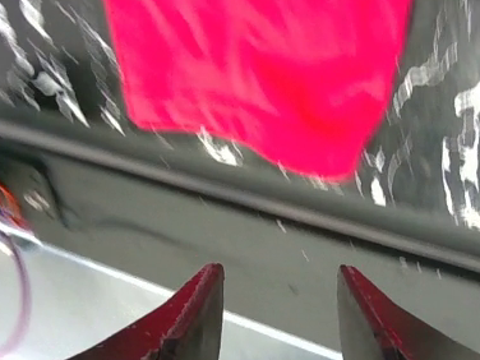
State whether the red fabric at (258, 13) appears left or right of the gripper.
left
